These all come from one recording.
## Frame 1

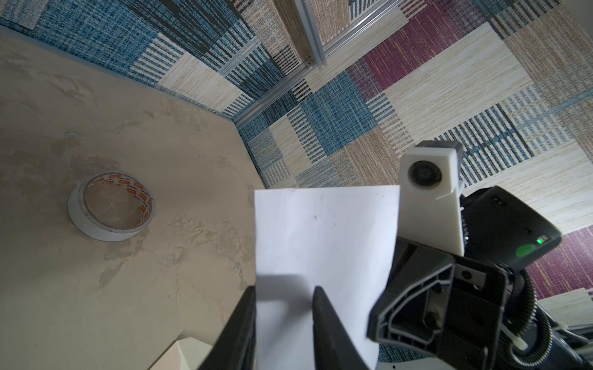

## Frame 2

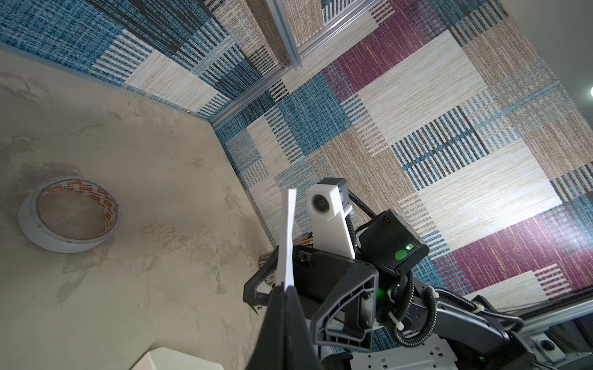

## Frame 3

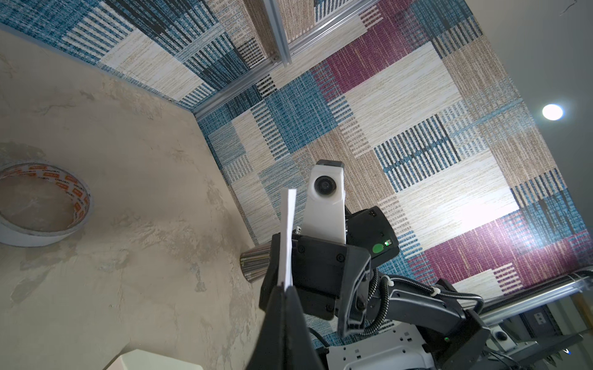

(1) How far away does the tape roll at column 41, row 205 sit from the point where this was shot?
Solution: Around 24.6 centimeters
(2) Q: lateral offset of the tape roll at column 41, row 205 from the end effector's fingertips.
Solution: 28.5 centimeters to the left
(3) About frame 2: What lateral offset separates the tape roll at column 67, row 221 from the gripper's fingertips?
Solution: 27.4 centimeters to the left
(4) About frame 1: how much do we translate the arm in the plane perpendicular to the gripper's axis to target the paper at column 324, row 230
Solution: 1.8 centimeters to the right, 2.8 centimeters up
